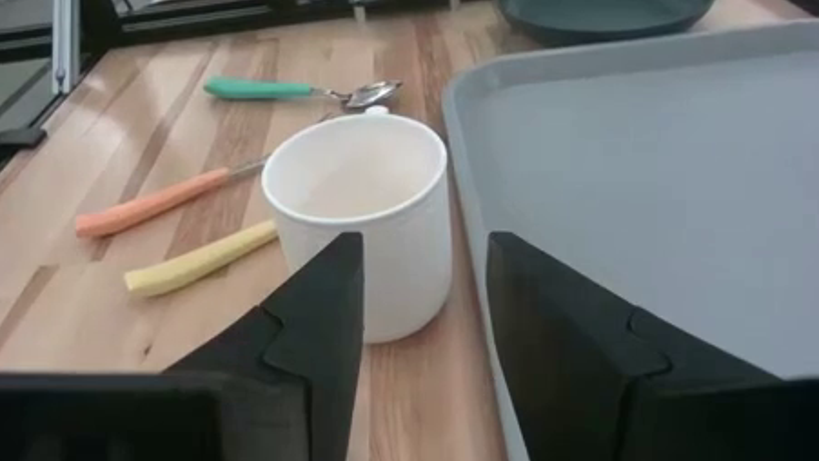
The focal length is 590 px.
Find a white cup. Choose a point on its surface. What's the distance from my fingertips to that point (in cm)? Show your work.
Where the fingertips would meet: pixel (427, 252), depth ~ 10.9 cm
White cup: pixel (356, 175), depth ~ 31.5 cm
Forward = object depth - fingertip depth = 31.5 - 10.9 = 20.6 cm
Right of the fingertips ~ -1.7 cm
Down from the fingertips ~ -0.6 cm
Total distance = sqrt(forward**2 + right**2 + down**2) = sqrt(20.6**2 + (-1.7)**2 + (-0.6)**2) = 20.7 cm
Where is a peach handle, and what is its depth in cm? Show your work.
Pixel: (106, 222)
Opposite edges: (77, 231), (225, 181)
Apparent size = sqrt((225 - 77)**2 + (231 - 181)**2) = 156 px
Actual size ~ 10.3 cm
Distance from the camera = focal length * actual size / apparent size = 590 * 10.3 / 156 = 39.0 cm
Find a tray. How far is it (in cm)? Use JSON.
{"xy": [716, 164], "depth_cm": 37.6}
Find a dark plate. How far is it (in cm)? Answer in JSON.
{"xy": [591, 0], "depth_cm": 60.3}
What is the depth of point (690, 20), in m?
0.503
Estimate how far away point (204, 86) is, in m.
0.559
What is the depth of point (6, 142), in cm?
52.0
